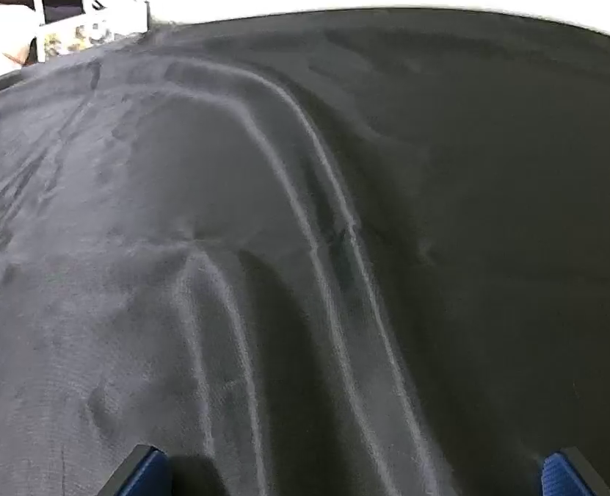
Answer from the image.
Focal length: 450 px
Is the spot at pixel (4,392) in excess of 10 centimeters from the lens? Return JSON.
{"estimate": true}
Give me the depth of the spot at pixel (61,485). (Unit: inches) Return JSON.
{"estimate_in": 4.5}
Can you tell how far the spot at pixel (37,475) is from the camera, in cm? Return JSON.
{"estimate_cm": 11.8}
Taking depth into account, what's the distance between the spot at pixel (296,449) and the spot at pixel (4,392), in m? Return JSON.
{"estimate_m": 0.118}
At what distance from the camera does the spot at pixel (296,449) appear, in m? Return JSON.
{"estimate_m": 0.118}
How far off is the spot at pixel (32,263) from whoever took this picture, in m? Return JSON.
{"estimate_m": 0.184}
